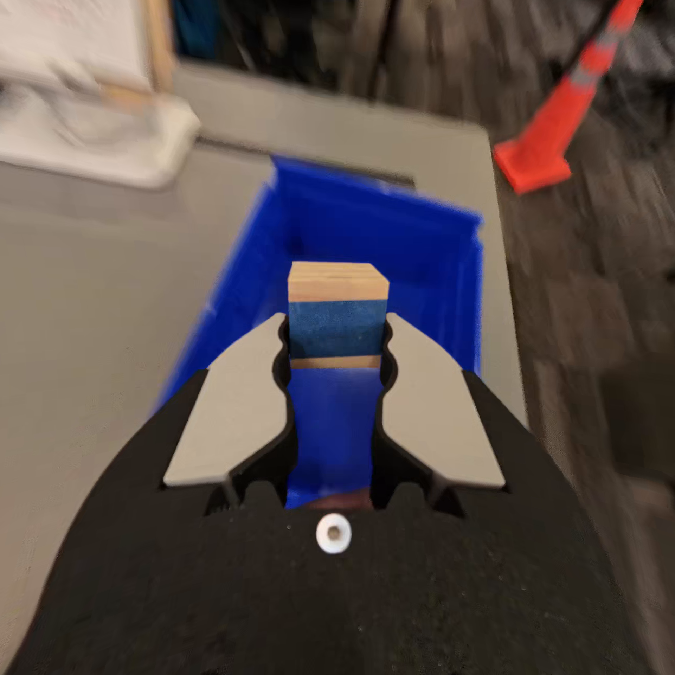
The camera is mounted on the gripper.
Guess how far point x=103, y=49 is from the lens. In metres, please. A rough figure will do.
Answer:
Point x=103, y=49 is at a depth of 0.23 m.
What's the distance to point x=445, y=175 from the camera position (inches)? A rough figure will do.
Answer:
In this image, the depth of point x=445, y=175 is roughly 18 in.
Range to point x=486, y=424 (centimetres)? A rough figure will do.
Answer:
Point x=486, y=424 sits 7 cm from the camera.
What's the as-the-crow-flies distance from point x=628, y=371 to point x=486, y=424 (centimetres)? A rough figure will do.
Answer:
A string stretched from point x=628, y=371 to point x=486, y=424 would measure 146 cm.
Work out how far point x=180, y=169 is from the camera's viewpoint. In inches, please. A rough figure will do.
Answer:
The estimated depth of point x=180, y=169 from the camera is 15 in.
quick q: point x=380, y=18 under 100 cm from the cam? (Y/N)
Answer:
N
